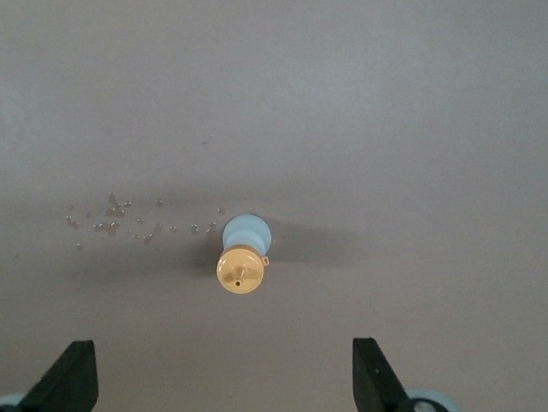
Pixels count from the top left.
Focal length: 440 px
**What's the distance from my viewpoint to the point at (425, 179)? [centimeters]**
63.6cm from the camera.

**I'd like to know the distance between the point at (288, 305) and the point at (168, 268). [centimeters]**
About 19.0cm.

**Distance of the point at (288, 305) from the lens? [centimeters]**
I'd say 66.6cm.

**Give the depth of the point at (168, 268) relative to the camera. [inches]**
Roughly 25.7in from the viewpoint.

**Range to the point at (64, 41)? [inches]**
Approximately 23.4in.

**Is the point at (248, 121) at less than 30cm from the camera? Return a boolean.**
False

